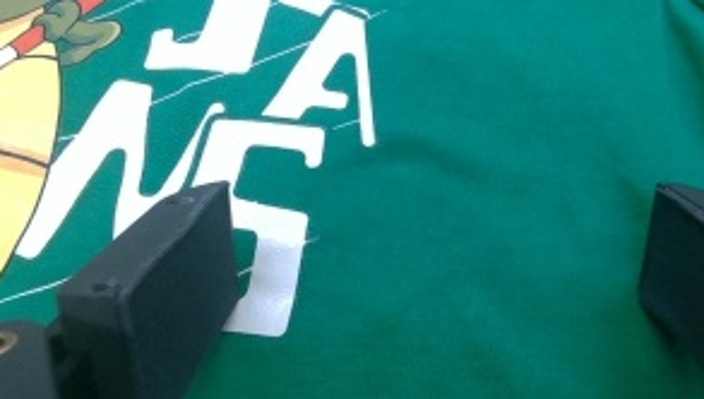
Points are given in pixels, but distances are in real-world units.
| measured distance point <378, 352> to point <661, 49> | 0.100 m |
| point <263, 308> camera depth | 0.102 m |
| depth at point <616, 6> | 0.129 m |
